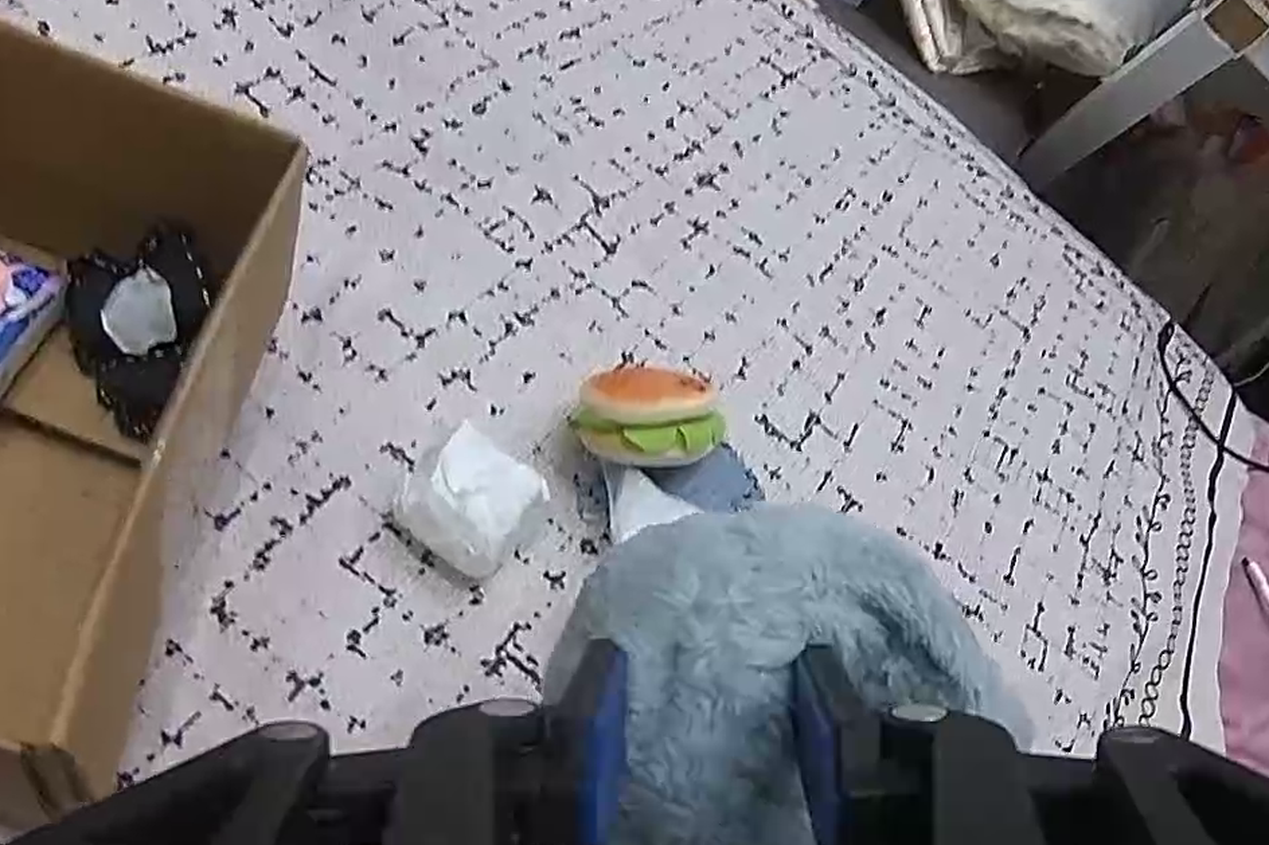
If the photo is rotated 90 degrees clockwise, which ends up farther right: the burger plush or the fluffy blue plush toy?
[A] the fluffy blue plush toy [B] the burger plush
B
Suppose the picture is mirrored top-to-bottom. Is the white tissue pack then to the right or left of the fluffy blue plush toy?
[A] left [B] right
A
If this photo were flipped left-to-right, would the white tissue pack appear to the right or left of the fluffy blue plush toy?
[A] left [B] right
B
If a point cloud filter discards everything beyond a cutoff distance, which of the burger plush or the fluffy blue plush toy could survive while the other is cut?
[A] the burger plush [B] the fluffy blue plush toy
B
